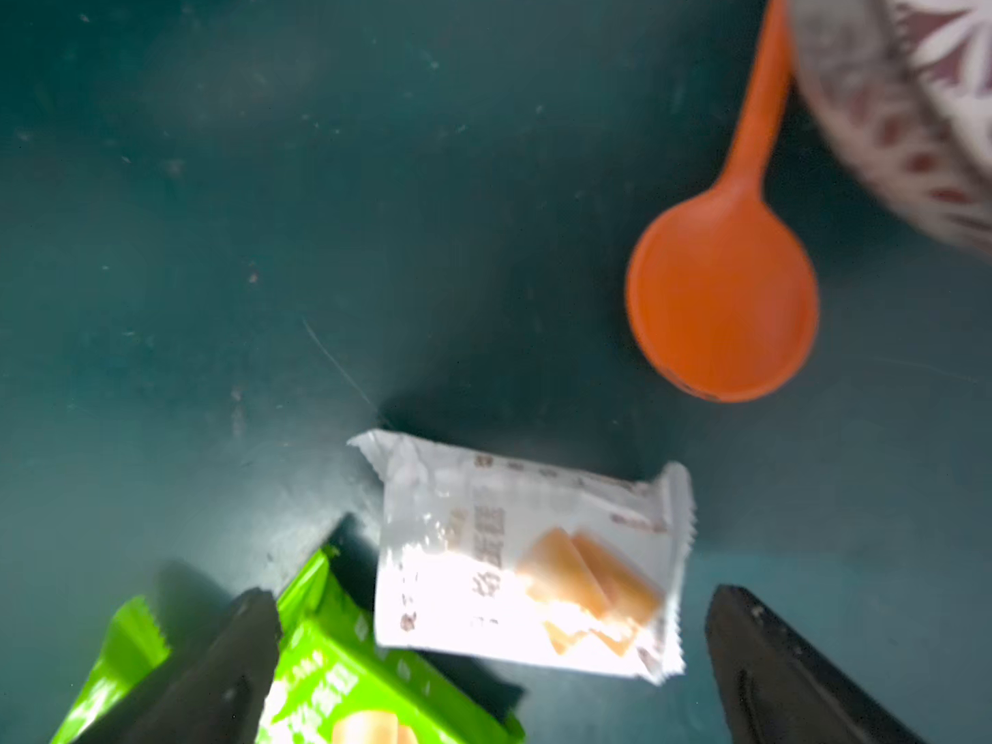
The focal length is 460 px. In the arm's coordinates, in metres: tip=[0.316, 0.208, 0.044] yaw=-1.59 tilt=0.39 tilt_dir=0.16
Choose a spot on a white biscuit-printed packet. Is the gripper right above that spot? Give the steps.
White biscuit-printed packet: pixel (532, 559)
Where the gripper would land: (487, 582)
Offset right in the image ≈ 0.011 m
Offset up in the image ≈ 0.005 m
Image right, in the arm's axes = (cos(yaw), sin(yaw)) = (cos(-1.59), sin(-1.59)) = (-0.019, -1.000)
Image up, in the arm's axes = (-sin(yaw), cos(yaw)) = (1.000, -0.019)
Move = offset right × image right + offset up × image up = 0.011 × (-0.019, -1.000) + 0.005 × (1.000, -0.019) = (0.005, -0.011) m
Goal = tip + move = (0.316, 0.208) + (0.005, -0.011) = (0.321, 0.197) m
Distance to move = √(0.005² + (-0.011)²) = 0.012 m
Lined up (within 0.02 m)? 0.012 < 0.02, so yes
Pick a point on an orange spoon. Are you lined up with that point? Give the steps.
Orange spoon: pixel (723, 306)
Where the gripper would land: (487, 582)
Offset right in the image ≈ 0.055 m
Offset up in the image ≈ 0.061 m
Image right, in the arm's axes = (cos(yaw), sin(yaw)) = (cos(-1.59), sin(-1.59)) = (-0.019, -1.000)
Image up, in the arm's axes = (-sin(yaw), cos(yaw)) = (1.000, -0.019)
Move = offset right × image right + offset up × image up = 0.055 × (-0.019, -1.000) + 0.061 × (1.000, -0.019) = (0.060, -0.056) m
Goal = tip + move = (0.316, 0.208) + (0.060, -0.056) = (0.376, 0.152) m
Distance to move = √(0.060² + (-0.056)²) = 0.082 m
Lined up (within 0.02 m)? 0.082 ≥ 0.02, so no
